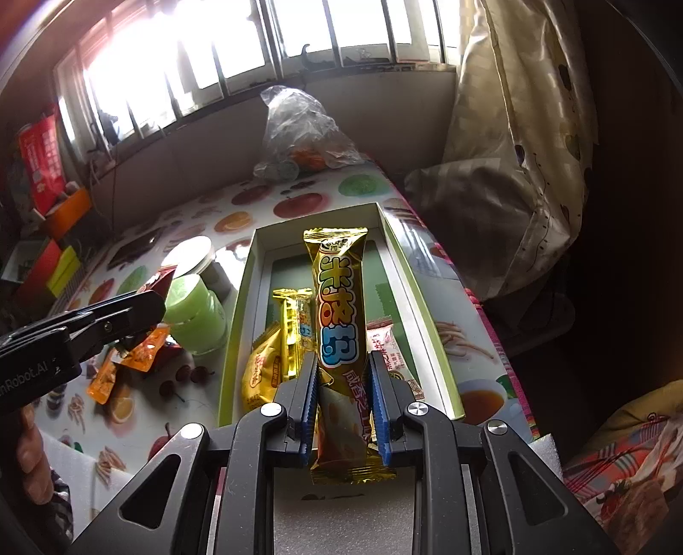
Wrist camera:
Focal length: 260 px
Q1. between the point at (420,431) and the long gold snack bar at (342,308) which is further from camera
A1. The long gold snack bar at (342,308), by depth.

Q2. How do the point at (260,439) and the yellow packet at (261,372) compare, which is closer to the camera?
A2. The point at (260,439), by the look of it.

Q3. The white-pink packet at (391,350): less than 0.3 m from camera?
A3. Yes.

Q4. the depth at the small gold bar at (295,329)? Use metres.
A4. Roughly 0.196 m from the viewpoint.

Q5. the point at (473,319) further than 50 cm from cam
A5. No.

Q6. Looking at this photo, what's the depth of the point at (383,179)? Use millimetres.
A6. Looks like 426 mm.

